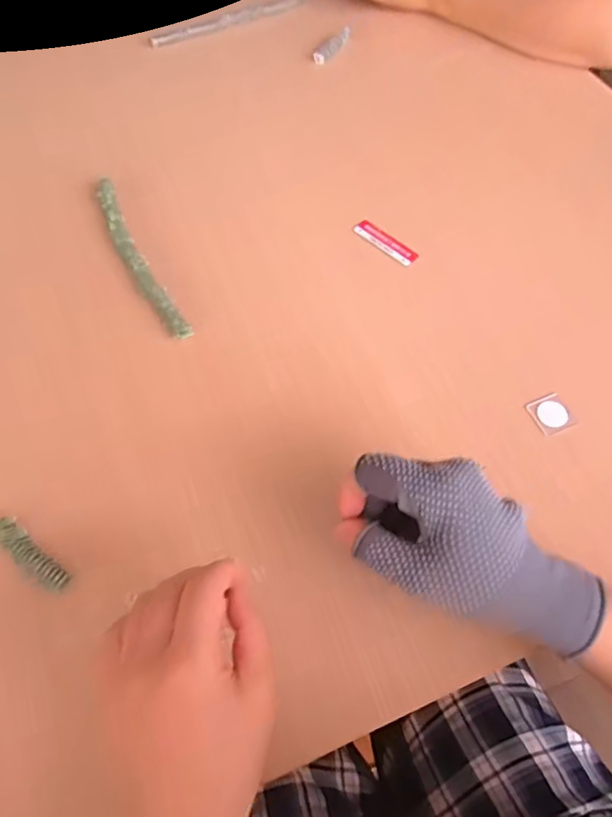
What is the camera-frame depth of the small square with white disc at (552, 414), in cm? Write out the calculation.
Edges: (540, 398), (559, 432)
True span parallel to the image plane ≈ 3.1 cm
Span in pixels = √((559 − 540)² + (432 − 398)²) = 39 px
Focal length ≈ 560 px
Distance from the camera = focal length × true span / span in pixels = 560 × 3.1 / 39 = 44.5 cm
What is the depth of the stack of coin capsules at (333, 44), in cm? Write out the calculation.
Edges: (313, 62), (350, 30)
True span parallel to the image plane ≈ 6.1 cm
Span in pixels = √((350 − 313)² + (62 − 30)²) = 49 px
Distance from the camera = focal length × true span / span in pixels = 560 × 6.1 / 49 = 69.7 cm
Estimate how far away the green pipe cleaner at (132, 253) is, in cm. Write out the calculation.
Edges: (95, 183), (180, 338)
True span parallel to the image plane ≈ 16.6 cm
Span in pixels = √((180 − 95)² + (338 − 183)²) = 177 px
Distance from the camera = focal length × true span / span in pixels = 560 × 16.6 / 177 = 52.5 cm
